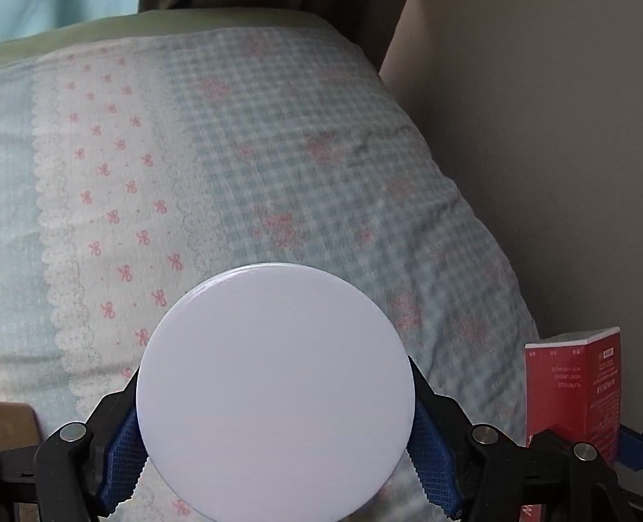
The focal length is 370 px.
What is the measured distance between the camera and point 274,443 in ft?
0.257

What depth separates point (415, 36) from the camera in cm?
65.2

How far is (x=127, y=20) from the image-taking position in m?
0.438

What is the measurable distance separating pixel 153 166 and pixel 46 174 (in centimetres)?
12.1

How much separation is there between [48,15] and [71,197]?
19.83 inches

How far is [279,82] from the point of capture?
437 millimetres

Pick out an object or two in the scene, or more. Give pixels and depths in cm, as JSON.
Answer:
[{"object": "white lid", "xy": [275, 400], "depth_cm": 8.2}]

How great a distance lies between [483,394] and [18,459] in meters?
0.372

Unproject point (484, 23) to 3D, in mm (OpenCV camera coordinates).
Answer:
(285, -396, 492)

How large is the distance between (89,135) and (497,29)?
611mm

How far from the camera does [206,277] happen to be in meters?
0.313

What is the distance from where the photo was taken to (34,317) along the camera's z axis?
0.251 m

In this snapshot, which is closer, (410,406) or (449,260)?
(410,406)

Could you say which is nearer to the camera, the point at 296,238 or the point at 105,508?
the point at 105,508

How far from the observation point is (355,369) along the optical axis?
8.7cm

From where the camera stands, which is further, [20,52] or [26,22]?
[26,22]

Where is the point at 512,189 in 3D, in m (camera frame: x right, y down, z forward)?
(0.315, -0.117, 0.548)

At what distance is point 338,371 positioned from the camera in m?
0.087
